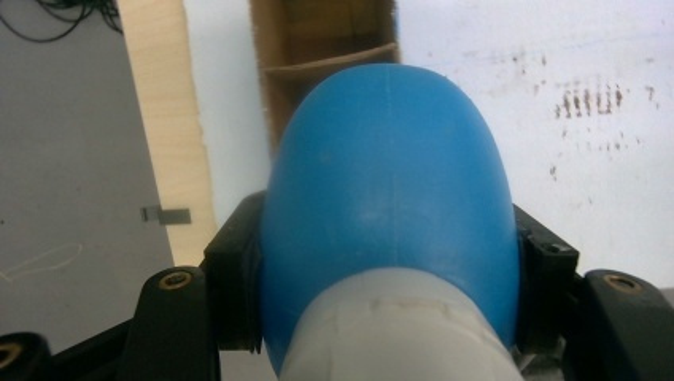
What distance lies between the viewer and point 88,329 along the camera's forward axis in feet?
4.115

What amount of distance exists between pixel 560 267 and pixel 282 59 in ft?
1.026

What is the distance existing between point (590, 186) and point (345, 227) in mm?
450

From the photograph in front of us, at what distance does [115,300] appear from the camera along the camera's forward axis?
4.012 feet

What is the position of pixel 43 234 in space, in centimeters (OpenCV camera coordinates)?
(-101.9, 15.0, 118.7)

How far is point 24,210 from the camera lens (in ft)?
3.854

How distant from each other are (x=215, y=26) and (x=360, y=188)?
410 mm

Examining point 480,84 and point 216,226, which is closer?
point 480,84

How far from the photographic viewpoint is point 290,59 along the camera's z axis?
14.95 inches

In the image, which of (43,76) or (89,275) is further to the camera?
(89,275)

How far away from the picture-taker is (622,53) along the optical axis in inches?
14.82

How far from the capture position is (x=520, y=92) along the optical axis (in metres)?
0.391

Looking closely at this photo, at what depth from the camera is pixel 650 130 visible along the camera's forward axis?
39.0 cm

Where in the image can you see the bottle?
(387, 197)

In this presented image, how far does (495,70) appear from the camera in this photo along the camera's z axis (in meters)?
0.388

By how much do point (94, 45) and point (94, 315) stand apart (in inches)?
36.61

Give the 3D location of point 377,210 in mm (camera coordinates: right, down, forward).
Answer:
(8, 4, 69)

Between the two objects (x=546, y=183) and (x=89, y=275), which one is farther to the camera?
(x=89, y=275)
